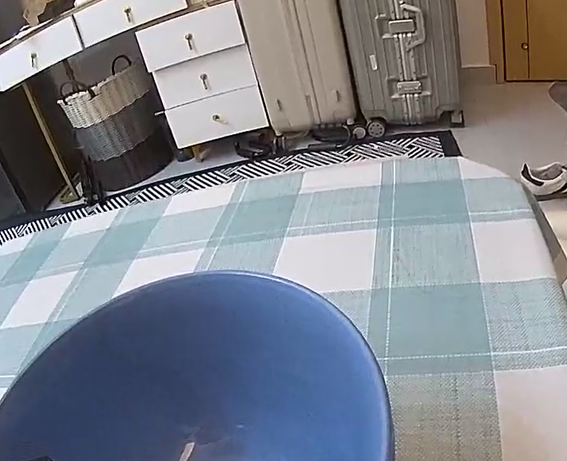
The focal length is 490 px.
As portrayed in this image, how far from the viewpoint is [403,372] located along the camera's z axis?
10.95 inches

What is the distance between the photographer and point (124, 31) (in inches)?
64.33

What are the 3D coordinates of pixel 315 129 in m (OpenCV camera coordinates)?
(0.106, -0.375, 1.787)

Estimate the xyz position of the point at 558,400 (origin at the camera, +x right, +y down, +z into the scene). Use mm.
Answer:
(153, 89, 229)

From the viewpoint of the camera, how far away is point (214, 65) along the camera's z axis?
169.8 centimetres

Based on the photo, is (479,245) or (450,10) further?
(450,10)

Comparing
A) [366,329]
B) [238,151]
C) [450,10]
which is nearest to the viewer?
[366,329]

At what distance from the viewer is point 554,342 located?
0.26m

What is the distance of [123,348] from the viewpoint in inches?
8.92

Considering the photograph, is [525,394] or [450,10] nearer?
[525,394]

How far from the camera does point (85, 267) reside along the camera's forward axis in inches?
20.31

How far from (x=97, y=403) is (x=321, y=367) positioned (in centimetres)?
11.6

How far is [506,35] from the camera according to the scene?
1937 mm

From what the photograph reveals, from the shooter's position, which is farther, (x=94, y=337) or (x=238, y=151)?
(x=238, y=151)

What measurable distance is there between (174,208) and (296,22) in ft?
4.02

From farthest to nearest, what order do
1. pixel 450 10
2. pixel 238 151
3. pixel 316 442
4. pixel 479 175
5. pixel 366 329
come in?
1. pixel 238 151
2. pixel 450 10
3. pixel 479 175
4. pixel 366 329
5. pixel 316 442

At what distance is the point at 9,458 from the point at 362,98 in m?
1.66

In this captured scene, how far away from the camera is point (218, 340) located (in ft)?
0.74

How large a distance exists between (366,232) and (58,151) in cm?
206.2

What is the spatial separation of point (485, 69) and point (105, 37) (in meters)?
1.59

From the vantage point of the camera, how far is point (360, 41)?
1559 mm

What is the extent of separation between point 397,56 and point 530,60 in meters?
0.86

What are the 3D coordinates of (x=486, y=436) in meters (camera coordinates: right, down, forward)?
(0.107, 0.106, 0.226)
